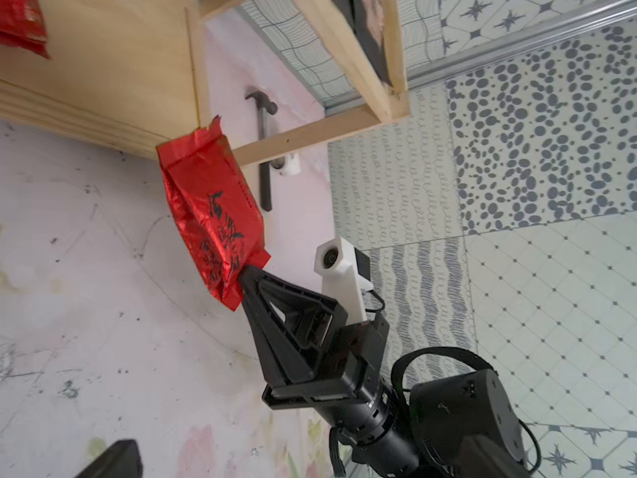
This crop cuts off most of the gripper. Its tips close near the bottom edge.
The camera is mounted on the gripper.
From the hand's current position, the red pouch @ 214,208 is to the left.
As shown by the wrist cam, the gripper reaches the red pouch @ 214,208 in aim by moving up.
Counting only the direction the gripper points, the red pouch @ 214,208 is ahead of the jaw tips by twelve centimetres.
